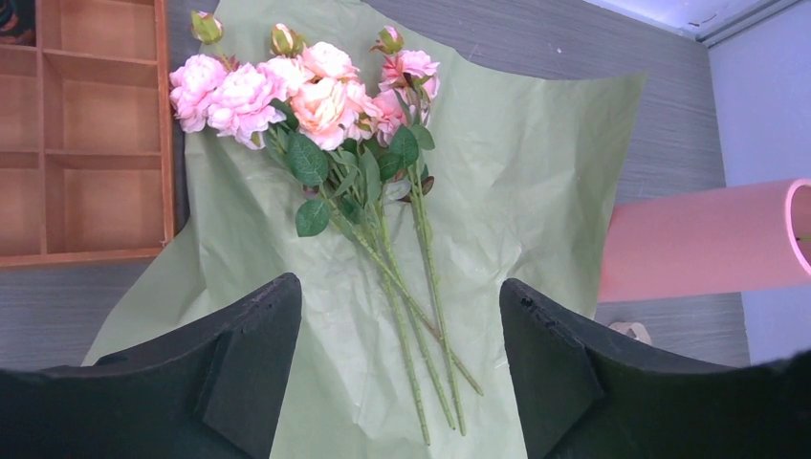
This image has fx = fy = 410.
Query: Camera's-eye view: which sideways move, right or left, would risk hitting the peach bloom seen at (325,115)?
Result: left
Query: Reading the photo left to right like a line of English text, do you come to the wooden tray seen at (85,114) after or before the photo's centre?
Result: before
Query: From the camera's perspective, is 'to the left of the peach bloom' a wrong description of where the flower seen at (198,76) is?
Result: no
Query: Splitting the image down the middle, would the left piece hold more or less of the wooden tray seen at (85,114) than the right piece?
Result: more
